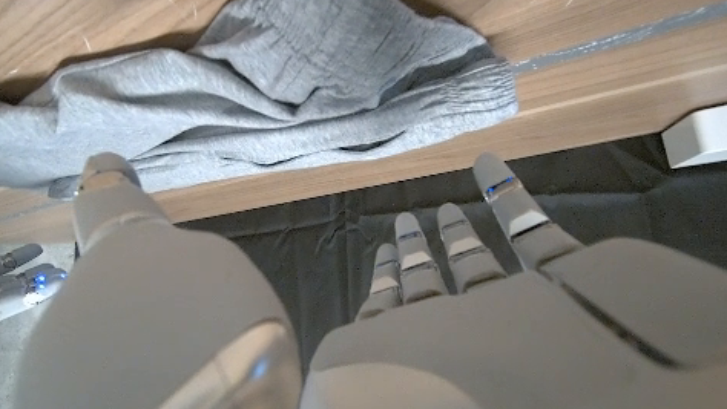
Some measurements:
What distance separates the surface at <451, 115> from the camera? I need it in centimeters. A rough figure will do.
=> 25cm from the camera.
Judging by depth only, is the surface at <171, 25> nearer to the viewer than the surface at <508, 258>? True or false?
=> true
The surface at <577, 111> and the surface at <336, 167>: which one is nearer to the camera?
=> The surface at <577, 111> is closer.
